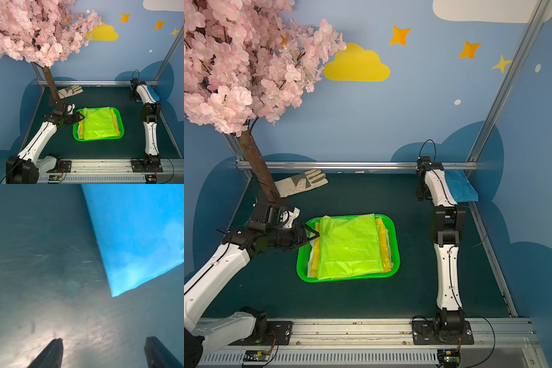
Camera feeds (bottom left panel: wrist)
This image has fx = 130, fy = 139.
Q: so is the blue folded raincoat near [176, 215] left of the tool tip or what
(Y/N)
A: N
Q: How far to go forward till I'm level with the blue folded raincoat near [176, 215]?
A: 77 millimetres
